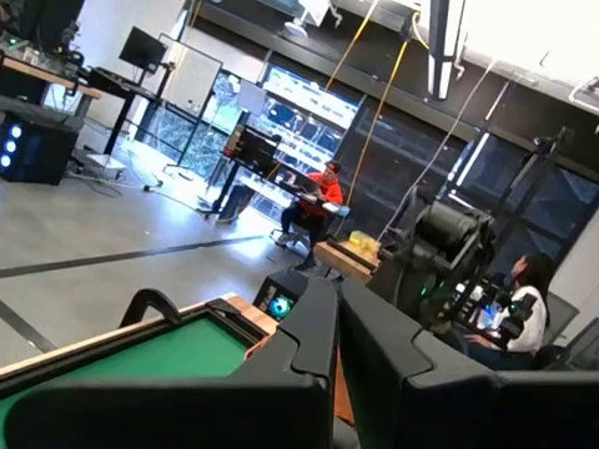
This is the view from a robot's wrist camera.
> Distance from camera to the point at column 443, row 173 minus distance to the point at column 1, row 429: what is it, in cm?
The gap is 431 cm.
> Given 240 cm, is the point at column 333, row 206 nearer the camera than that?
No.
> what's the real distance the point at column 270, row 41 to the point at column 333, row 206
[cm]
Roughly 226 cm in a straight line.
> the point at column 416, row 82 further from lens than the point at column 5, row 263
Yes.
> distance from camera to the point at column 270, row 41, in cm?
Looks like 514 cm.
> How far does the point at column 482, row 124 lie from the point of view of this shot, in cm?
I'd estimate 463 cm.
